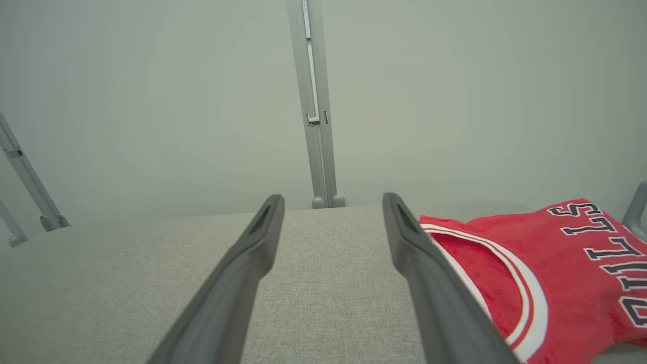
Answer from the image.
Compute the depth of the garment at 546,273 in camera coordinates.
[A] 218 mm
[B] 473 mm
A
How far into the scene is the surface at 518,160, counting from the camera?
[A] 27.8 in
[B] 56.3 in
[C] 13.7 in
A
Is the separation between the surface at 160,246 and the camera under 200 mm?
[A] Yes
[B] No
B
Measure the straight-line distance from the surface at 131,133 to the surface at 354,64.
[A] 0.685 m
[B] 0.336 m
A
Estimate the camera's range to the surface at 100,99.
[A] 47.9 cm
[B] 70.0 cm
B
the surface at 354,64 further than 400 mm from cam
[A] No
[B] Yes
B
